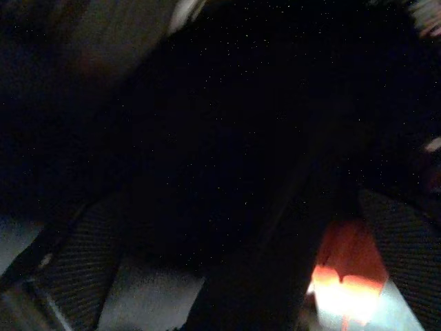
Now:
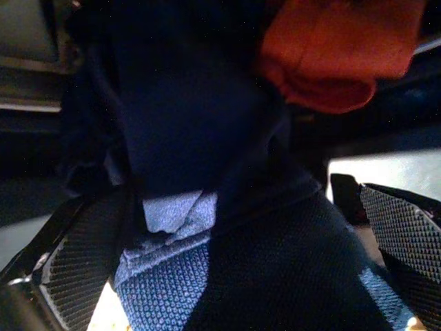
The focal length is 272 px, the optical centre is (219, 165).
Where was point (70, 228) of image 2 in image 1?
on the gripper
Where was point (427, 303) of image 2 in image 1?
on the gripper
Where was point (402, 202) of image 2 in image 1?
on the gripper
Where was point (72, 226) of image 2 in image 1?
on the gripper
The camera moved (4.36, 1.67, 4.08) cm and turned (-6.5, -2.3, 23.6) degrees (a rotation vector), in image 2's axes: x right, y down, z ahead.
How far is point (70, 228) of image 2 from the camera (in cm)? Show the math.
In image 1: it moves with the camera, so can't triangulate
Depth by eye ~ 6.5 cm
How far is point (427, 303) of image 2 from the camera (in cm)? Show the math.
In image 1: it moves with the camera, so can't triangulate
Depth by eye ~ 7.3 cm
